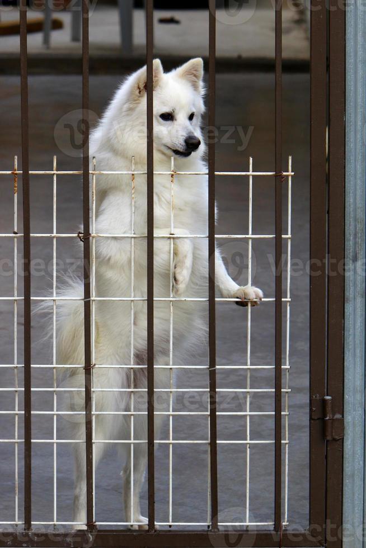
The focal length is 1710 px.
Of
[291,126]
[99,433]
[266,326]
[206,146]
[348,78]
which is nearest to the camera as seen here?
[348,78]

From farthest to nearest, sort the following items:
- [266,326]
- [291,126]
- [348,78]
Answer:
[291,126] → [266,326] → [348,78]

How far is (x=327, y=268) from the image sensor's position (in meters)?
4.60

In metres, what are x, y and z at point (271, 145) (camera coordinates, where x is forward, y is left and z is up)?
(17.31, -0.90, 1.31)

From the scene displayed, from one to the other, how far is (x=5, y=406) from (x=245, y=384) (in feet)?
4.30

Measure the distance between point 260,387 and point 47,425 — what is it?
1.31 meters

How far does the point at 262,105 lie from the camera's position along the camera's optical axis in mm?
20875

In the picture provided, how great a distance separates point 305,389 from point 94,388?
10.5ft

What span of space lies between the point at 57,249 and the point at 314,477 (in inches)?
307

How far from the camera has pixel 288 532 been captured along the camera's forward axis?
472 cm

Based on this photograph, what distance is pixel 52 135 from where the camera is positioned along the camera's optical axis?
18203 mm

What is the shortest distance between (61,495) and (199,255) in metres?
1.28

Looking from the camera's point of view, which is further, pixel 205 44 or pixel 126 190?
pixel 205 44

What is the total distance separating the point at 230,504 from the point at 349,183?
2.31m

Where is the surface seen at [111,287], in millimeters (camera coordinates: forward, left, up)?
(5875, 247, -45)

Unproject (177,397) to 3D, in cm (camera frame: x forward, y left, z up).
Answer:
(808, 3, -59)

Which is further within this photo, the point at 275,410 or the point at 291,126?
the point at 291,126

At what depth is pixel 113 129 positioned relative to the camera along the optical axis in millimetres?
6051

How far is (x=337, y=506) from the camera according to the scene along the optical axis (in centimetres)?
470

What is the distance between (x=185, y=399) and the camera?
8.41 metres

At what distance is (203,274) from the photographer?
600 cm

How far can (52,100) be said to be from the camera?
2136 centimetres

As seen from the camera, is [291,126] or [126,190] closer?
[126,190]
